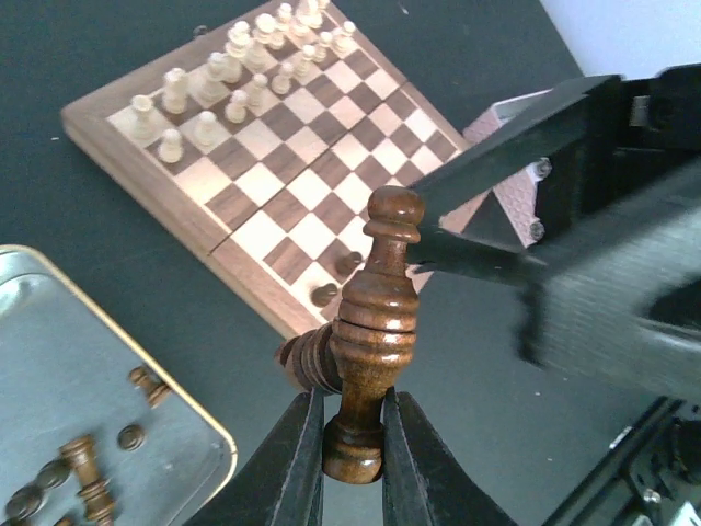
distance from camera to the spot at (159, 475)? 27.1 cm
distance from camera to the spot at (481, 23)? 59.9 cm
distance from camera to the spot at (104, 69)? 34.5 cm
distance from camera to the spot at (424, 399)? 37.0 cm
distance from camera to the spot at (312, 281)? 33.5 cm
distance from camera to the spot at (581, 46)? 71.4 cm
